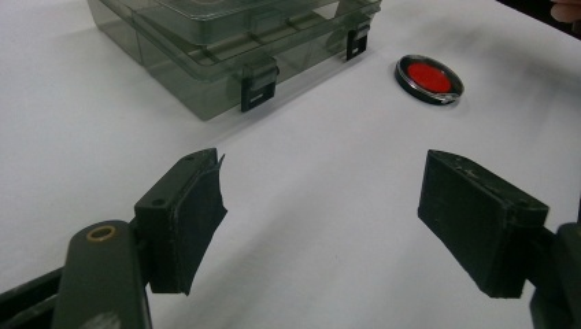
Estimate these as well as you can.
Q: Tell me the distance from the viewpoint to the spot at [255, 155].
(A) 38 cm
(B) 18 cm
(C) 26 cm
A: B
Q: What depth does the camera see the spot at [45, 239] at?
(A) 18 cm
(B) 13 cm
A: B
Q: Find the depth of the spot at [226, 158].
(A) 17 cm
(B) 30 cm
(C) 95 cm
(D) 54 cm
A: A
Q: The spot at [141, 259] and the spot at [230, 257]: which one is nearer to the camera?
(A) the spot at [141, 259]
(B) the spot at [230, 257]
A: A
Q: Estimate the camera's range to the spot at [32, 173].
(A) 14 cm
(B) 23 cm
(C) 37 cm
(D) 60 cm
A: A
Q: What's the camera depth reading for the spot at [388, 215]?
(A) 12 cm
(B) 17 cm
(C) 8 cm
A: B
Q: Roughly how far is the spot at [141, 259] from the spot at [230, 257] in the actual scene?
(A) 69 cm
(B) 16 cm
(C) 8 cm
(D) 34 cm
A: C
